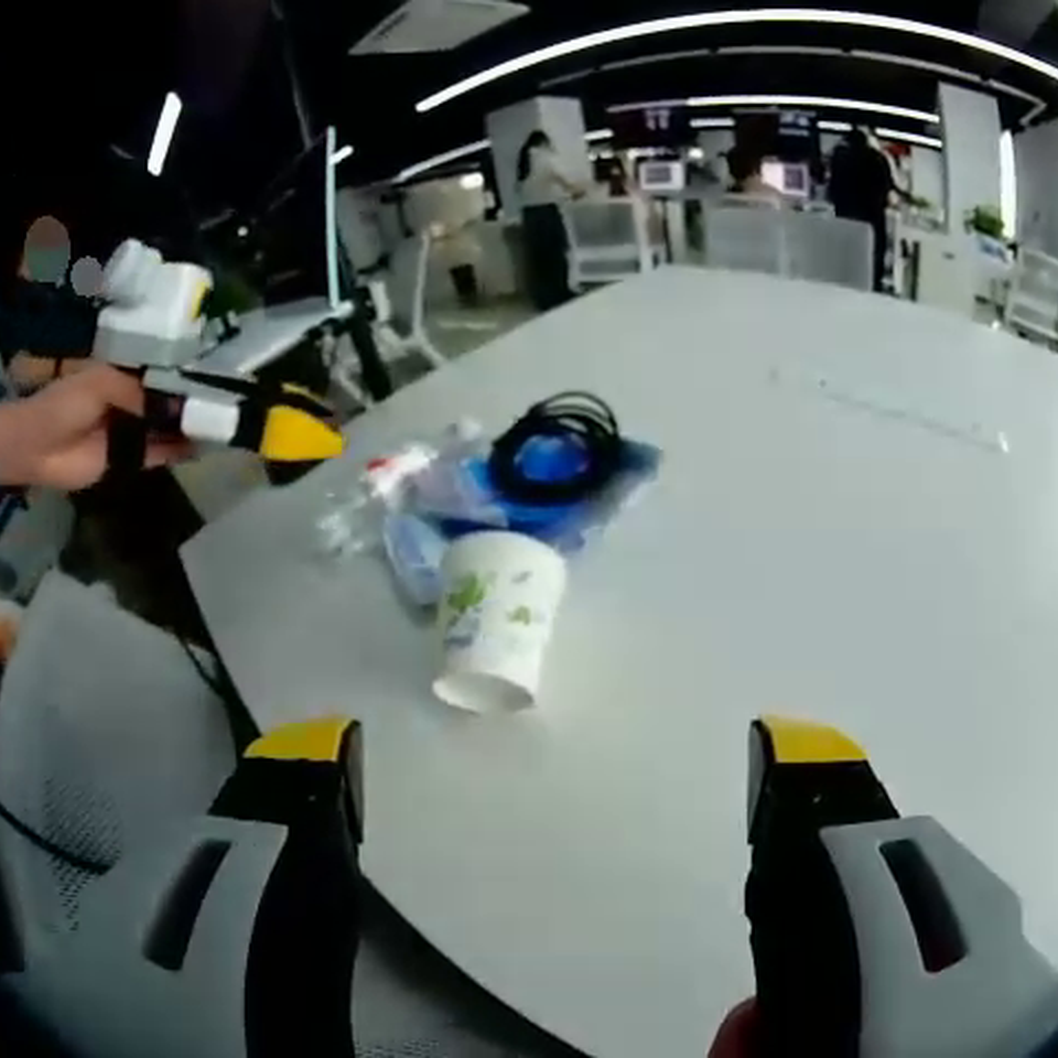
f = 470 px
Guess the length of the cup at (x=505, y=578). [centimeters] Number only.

9.7

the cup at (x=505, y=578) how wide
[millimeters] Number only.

57

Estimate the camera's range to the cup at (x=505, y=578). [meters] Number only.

0.236

